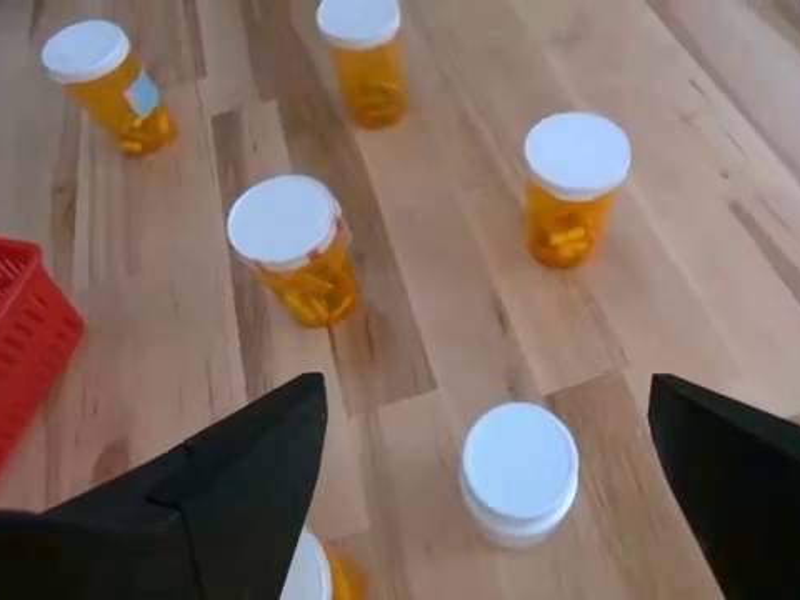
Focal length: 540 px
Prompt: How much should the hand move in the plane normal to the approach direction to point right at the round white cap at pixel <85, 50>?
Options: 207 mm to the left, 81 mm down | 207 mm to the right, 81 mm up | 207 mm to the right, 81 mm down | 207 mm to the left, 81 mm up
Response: 207 mm to the left, 81 mm up

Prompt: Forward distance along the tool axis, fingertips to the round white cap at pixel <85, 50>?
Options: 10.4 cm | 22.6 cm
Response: 22.6 cm

